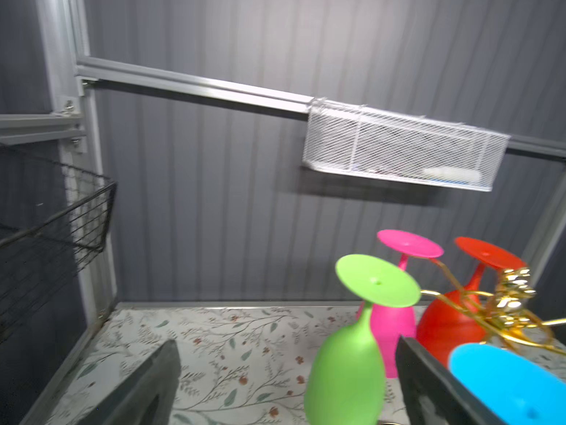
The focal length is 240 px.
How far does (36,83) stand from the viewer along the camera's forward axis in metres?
0.38

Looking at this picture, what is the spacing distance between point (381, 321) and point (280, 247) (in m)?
0.34

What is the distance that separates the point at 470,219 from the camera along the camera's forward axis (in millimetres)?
679

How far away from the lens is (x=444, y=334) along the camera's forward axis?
326mm

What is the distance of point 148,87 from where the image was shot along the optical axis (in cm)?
46.6

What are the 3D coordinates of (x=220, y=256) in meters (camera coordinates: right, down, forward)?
(-0.152, 0.102, 0.607)

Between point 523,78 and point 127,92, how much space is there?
2.839 feet

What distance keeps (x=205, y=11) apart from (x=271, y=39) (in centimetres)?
12.3

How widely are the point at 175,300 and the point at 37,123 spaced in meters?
0.43

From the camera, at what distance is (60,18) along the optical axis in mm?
394

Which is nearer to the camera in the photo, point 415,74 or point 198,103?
point 198,103

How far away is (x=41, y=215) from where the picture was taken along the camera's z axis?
1.337 feet

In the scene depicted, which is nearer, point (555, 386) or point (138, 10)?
point (555, 386)

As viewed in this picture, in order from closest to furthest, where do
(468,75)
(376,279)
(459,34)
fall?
(376,279) → (459,34) → (468,75)

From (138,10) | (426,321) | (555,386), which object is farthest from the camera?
(138,10)

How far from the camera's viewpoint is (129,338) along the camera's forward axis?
498 mm

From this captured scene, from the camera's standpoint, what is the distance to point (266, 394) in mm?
428

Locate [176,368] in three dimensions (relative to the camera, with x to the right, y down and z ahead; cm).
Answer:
(-4.0, 5.4, 9.3)

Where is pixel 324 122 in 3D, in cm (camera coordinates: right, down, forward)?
(7.1, -14.3, 41.7)

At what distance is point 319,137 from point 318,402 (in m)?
0.36

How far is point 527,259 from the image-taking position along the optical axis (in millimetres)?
752

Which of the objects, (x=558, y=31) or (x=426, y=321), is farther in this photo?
(x=558, y=31)

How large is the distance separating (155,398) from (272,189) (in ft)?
1.64
